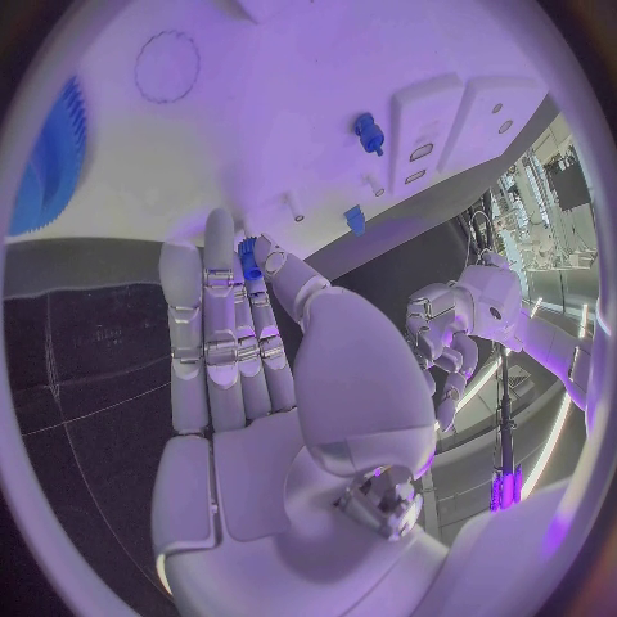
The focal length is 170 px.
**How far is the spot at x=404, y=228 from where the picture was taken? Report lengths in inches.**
14.0 inches

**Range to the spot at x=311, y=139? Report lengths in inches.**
3.2 inches

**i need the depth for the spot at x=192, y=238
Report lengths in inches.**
4.4 inches

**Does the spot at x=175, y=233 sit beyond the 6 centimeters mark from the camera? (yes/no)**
yes

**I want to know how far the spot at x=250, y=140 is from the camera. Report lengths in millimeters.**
68 millimeters

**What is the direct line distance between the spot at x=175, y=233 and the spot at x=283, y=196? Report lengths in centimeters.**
8.2 centimeters

